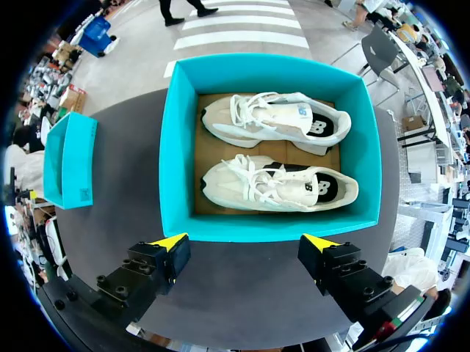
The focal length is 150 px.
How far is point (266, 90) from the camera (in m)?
0.312
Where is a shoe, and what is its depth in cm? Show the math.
Pixel: (244, 182)
Endpoints: (277, 211), (281, 163)
Size in pixels = √((281 - 277)² + (211 - 163)²) = 48 px
Actual size ≈ 8.3 cm
Depth = focal length × actual size / size in pixels = 150 × 8.3 / 48 = 25.9 cm
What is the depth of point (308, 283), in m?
0.344
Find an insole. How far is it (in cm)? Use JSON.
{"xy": [322, 127], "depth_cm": 28.6}
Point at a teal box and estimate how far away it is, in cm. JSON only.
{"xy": [225, 72], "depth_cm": 24.4}
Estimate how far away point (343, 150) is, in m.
0.318
